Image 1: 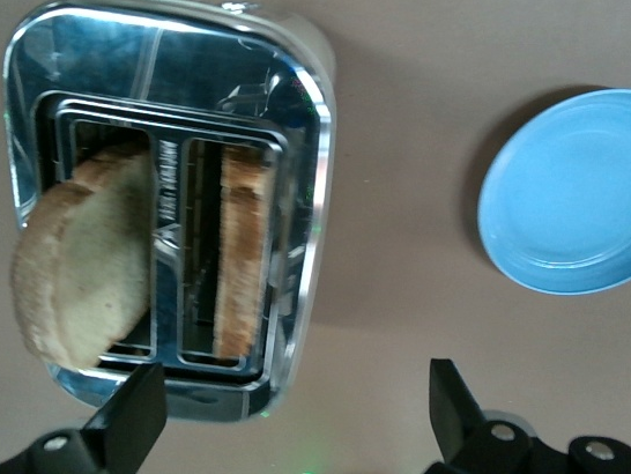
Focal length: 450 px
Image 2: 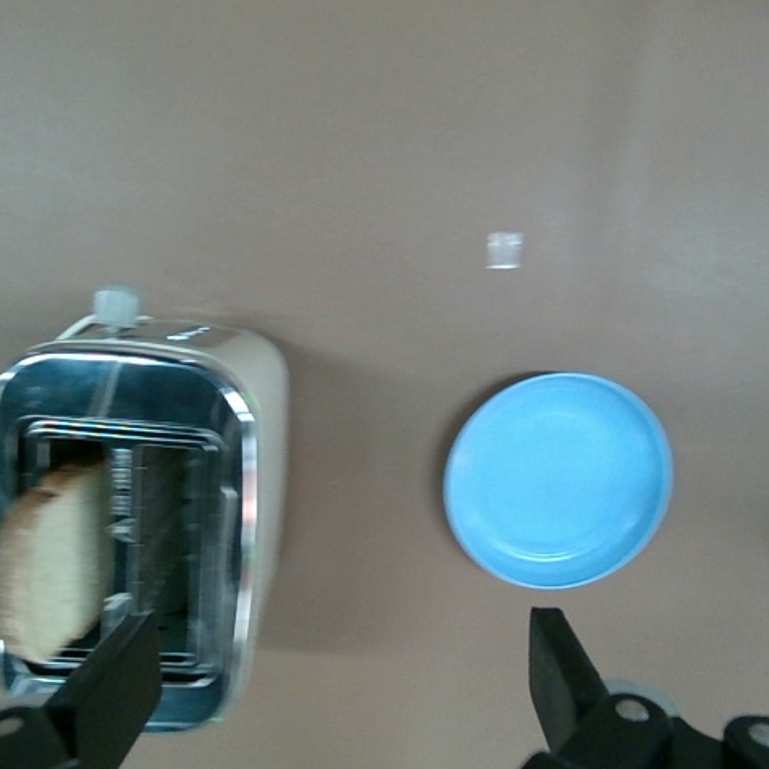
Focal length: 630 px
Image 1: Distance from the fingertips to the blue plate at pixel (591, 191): 14.1 inches.
